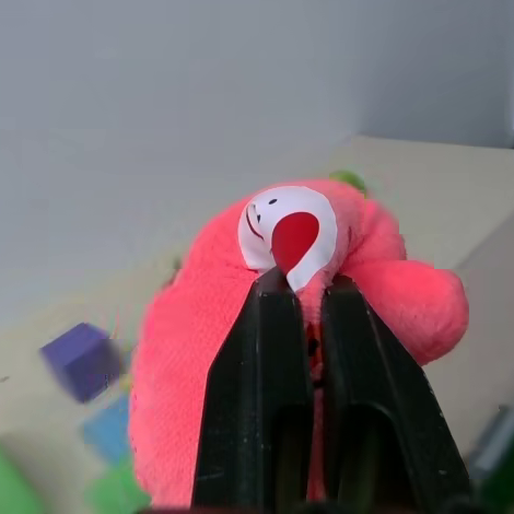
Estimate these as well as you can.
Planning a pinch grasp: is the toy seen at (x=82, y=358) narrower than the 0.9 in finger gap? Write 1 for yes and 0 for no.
0
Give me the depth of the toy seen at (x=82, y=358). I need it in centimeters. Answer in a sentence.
The depth of the toy seen at (x=82, y=358) is 36.5 cm.
